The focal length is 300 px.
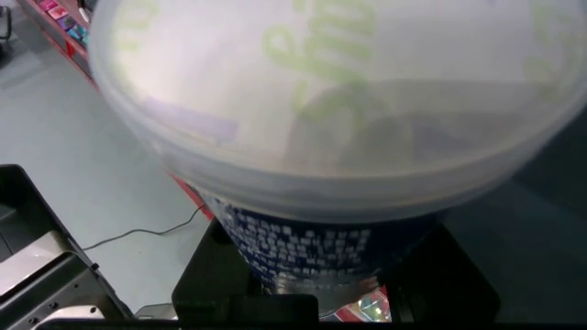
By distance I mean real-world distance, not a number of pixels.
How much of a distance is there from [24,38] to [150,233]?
1895mm

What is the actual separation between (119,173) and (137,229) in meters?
0.331

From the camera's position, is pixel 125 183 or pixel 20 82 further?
pixel 20 82

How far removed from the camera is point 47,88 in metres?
1.835

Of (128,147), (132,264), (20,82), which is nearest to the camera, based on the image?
(132,264)

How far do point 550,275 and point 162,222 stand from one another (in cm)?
132.6

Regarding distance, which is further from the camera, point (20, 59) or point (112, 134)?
point (20, 59)

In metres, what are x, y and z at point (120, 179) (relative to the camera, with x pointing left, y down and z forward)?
(0.825, 0.062, 1.449)

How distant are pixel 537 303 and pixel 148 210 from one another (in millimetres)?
1395

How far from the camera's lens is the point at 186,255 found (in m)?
1.225

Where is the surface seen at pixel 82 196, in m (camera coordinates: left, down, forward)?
(0.993, 0.143, 1.423)

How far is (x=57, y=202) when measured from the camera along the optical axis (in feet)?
4.662

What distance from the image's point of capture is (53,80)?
186.8 centimetres

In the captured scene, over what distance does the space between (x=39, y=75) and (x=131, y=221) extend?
1.332 metres

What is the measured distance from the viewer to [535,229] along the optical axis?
257 millimetres

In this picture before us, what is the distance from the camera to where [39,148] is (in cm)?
160.4

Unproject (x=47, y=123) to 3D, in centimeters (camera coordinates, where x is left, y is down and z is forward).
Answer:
(137.2, -24.1, 168.7)

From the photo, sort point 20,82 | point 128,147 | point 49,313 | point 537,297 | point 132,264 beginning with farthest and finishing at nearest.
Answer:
1. point 20,82
2. point 128,147
3. point 132,264
4. point 49,313
5. point 537,297

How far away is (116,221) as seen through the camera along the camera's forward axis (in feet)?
4.398

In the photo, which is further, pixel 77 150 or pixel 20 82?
pixel 20 82

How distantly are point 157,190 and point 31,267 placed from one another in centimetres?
104.4

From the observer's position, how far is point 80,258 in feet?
1.356

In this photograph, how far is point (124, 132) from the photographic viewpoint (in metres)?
1.596
